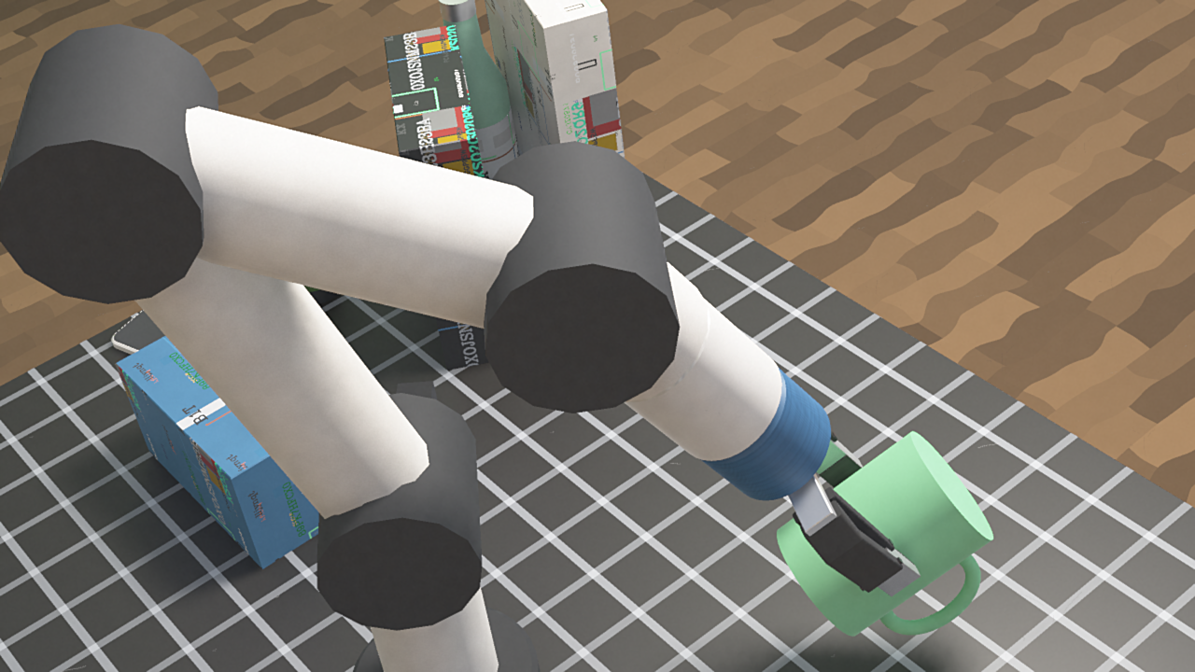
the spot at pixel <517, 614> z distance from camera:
122 cm
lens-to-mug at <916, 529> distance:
105 cm
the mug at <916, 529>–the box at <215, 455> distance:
51 cm
